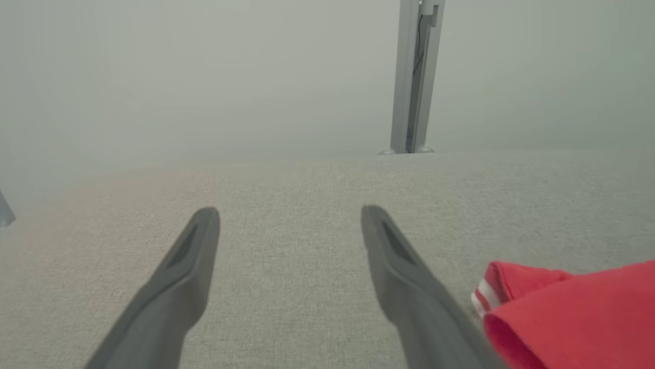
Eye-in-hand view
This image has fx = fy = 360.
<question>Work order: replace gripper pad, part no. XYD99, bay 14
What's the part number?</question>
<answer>XYD99</answer>
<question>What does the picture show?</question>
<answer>A gripper's two grey fingers reach over a textured grey surface with a red, white-striped cloth at the right and a metal post against a pale background.</answer>
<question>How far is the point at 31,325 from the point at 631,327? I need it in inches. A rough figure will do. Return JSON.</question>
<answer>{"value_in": 14}</answer>
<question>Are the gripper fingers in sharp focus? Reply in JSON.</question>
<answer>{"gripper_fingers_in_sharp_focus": false}</answer>
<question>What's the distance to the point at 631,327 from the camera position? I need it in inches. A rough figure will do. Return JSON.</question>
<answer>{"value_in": 7}</answer>
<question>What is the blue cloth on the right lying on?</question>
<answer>The cloth is red; it's on a grey surface.</answer>
